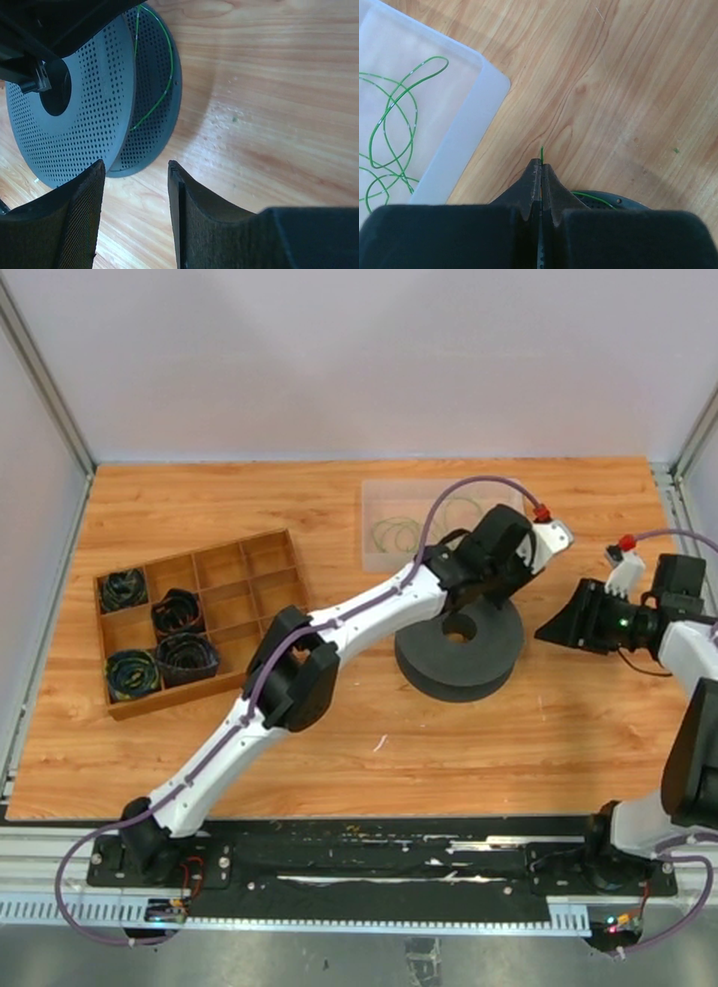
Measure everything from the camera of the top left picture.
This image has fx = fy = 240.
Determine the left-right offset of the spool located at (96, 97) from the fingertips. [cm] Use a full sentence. Compared with the fingertips, the spool located at (96, 97) sits off to the side by 3.4 cm to the left.
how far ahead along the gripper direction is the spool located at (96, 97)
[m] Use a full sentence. The fingertips would draw even with the spool located at (96, 97) after a forward move of 0.062 m.
